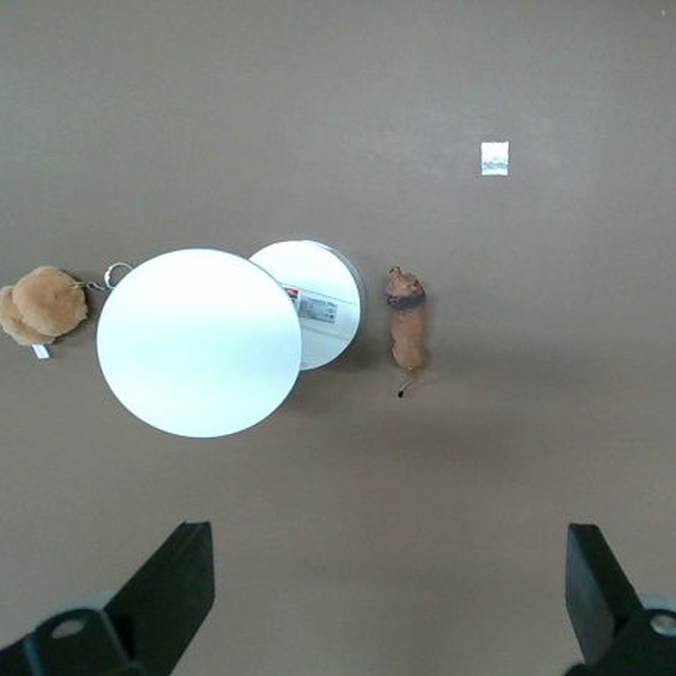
how much to move the arm left or right and up or down so it lines up with the white round-based stand at [199, 331]
Round it. Reply in plain English.
=> Centering the claw on the white round-based stand at [199, 331] means moving it 13 centimetres left and 3 centimetres up.
How far is the white round-based stand at [199, 331] beyond where the jaws currently end, along the gripper axis? Round it. Reply in plain English.
=> The forward distance from the fingertips along the approach axis to the white round-based stand at [199, 331] is 20 centimetres.
